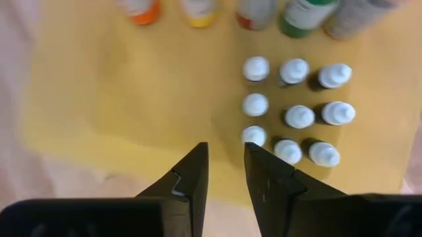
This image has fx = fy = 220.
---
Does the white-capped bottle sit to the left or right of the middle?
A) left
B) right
B)
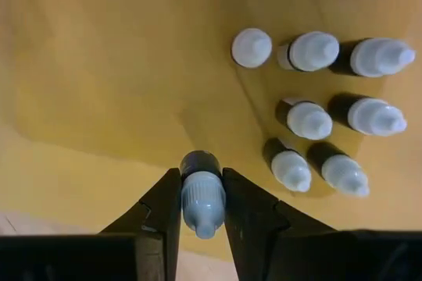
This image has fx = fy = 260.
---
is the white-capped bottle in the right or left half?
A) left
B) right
B)
